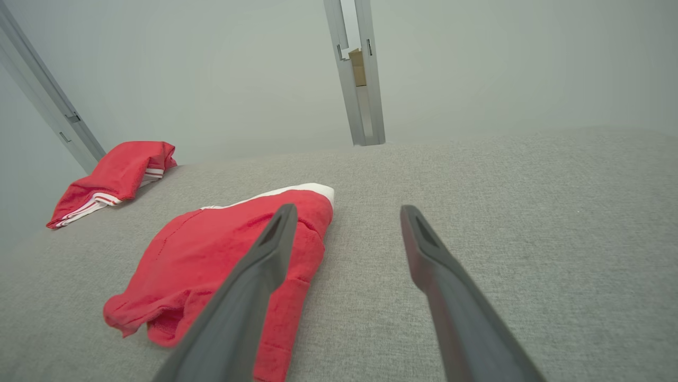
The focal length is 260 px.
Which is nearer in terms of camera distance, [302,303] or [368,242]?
[302,303]

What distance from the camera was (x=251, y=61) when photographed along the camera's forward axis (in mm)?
689

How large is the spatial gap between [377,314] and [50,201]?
110.5 centimetres

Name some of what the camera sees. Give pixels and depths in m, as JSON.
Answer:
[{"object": "red garment", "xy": [222, 254], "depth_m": 0.198}, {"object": "striped garment", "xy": [114, 178], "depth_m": 0.446}]

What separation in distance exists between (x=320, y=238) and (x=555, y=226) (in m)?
0.200

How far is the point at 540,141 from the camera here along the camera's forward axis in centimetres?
34.7

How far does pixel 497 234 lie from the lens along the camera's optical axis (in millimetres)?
223

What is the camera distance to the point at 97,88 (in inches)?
32.57

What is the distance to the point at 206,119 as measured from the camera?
2.676 feet

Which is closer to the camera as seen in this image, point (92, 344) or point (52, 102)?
point (92, 344)

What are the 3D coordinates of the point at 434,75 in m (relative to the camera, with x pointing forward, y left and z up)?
(0.620, -0.228, 0.273)

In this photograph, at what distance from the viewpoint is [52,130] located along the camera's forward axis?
31.37 inches

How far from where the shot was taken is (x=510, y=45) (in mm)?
558

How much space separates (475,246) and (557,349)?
0.085 meters

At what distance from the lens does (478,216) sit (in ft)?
0.800

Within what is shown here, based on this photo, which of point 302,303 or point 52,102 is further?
point 52,102

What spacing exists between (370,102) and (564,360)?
637 millimetres

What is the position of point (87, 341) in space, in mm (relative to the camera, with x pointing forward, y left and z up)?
(224, 228, -138)
